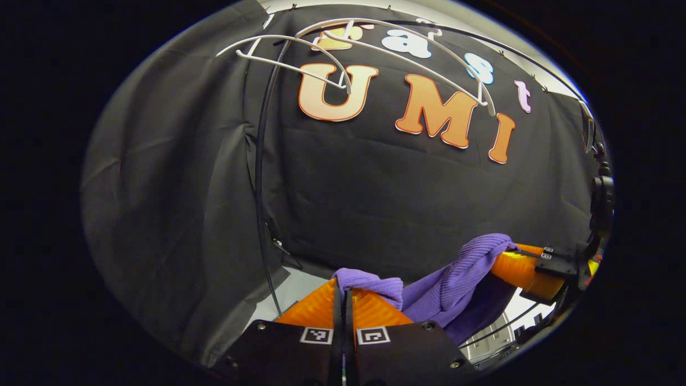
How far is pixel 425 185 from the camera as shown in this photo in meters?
0.633

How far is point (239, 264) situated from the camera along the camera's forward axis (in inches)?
24.60

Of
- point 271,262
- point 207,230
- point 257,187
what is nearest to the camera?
point 257,187

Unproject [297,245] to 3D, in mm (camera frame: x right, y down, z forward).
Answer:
(-223, 289, 811)

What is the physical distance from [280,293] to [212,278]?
36.8 cm

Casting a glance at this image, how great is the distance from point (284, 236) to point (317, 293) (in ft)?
2.512

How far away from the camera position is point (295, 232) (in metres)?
0.786

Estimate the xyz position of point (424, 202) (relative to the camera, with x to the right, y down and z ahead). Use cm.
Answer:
(32.4, 4.2, 65.6)

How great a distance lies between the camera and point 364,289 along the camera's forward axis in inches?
4.31

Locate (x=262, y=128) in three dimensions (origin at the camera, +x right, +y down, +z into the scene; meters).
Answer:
(-0.175, -0.159, 0.339)

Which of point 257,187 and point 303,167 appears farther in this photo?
point 303,167

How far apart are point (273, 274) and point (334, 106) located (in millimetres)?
904

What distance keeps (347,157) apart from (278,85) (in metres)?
0.466

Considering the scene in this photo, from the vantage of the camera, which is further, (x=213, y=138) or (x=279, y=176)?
(x=279, y=176)

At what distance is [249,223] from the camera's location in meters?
0.706

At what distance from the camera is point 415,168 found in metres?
0.617

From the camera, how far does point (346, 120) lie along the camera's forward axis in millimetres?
601

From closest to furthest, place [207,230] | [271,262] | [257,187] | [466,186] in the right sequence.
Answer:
[257,187] → [207,230] → [466,186] → [271,262]

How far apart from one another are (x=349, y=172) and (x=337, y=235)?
12.54 inches

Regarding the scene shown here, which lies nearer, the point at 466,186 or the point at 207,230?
the point at 207,230

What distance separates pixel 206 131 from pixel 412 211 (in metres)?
0.859

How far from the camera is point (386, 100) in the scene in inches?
21.83

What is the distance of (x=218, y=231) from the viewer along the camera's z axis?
0.542m
